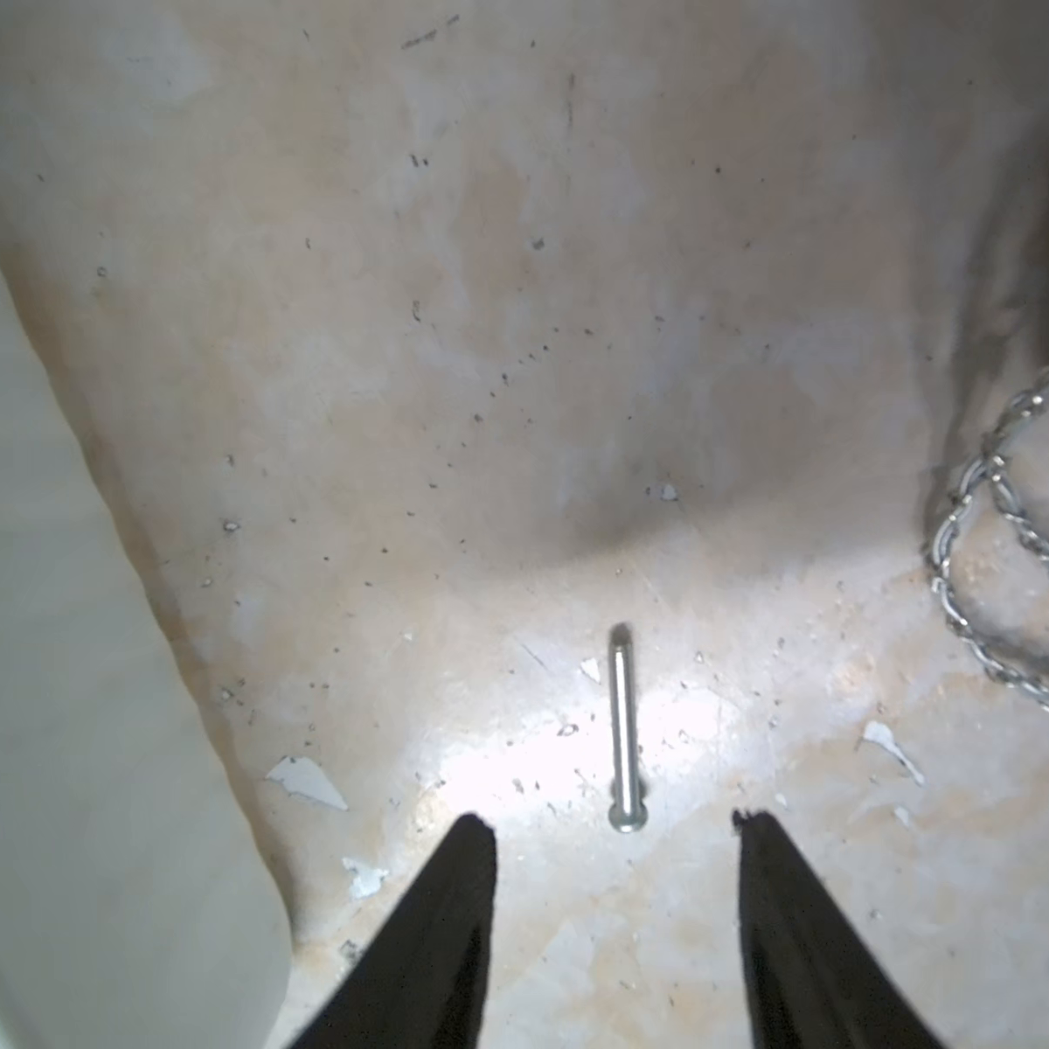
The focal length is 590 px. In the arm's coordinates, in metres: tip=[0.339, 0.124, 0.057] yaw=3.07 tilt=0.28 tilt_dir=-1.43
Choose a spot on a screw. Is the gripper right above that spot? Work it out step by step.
Screw: pixel (628, 814)
Going straight down, the gripper lands at: (597, 705)
Gap right in the image ≈ 0.008 m
Gap up in the image ≈ -0.027 m
Image right, in the arm's axes = (cos(yaw), sin(yaw)) = (cos(3.07), sin(3.07)) = (-0.997, 0.072)
Image up, in the arm's axes = (-sin(yaw), cos(yaw)) = (-0.072, -0.997)
Move = gap right × image right + gap up × image up = 0.008 × (-0.997, 0.072) + (-0.027) × (-0.072, -0.997) = (-0.006, 0.027) m
New position = tip + move = (0.339, 0.124) + (-0.006, 0.027) = (0.333, 0.151) m
Distance to move = √((-0.006)² + 0.027²) = 0.028 m
Lined up (within 0.02 m)? 0.028 ≥ 0.02, so no
